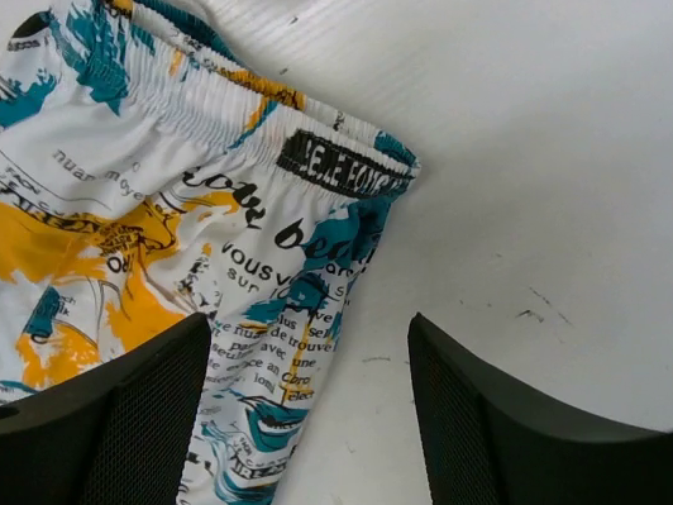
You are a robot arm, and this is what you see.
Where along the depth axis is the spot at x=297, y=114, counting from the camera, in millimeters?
189 millimeters
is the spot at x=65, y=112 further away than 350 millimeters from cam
No
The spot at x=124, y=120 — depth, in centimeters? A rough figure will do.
18 centimeters
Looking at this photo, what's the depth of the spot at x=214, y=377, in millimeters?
237 millimeters
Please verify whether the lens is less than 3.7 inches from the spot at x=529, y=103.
No
